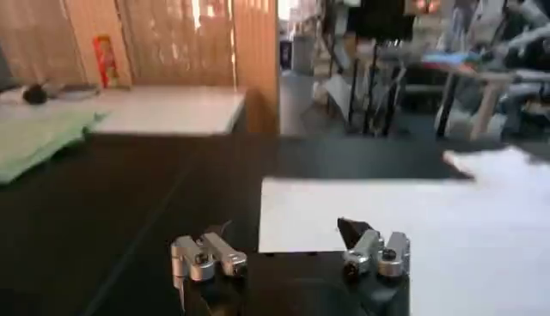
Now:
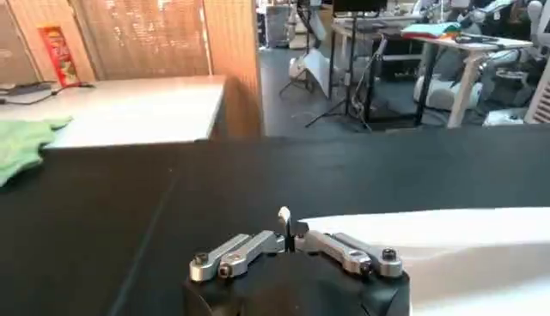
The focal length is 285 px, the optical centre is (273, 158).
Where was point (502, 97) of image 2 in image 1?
[527, 132]
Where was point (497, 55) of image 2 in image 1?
[517, 88]
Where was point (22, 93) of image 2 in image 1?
[70, 91]
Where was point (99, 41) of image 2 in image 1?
[140, 52]
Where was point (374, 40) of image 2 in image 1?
[394, 68]
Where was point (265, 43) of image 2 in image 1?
[290, 68]
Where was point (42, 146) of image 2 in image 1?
[86, 130]
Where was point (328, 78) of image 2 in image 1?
[349, 104]
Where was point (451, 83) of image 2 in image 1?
[470, 114]
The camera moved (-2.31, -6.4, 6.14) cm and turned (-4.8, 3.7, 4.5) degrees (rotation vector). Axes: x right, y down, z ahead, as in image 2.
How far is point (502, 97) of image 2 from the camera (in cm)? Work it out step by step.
In image 1: (527, 132)
Lens distortion: small
Corrected for the turn = (527, 132) rotated by (4.8, -3.7, -4.5) degrees = (495, 91)
Parallax in x = 495 - 502 = -7 px, too small to triangulate
Depth ≈ 272.7 cm
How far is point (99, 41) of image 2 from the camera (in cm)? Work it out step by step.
In image 1: (140, 52)
Lens distortion: small
Corrected for the turn = (140, 52) rotated by (4.8, -3.7, -4.5) degrees = (102, 32)
Parallax in y = 32 - 41 = -9 px, too small to triangulate
Depth ≈ 118.3 cm
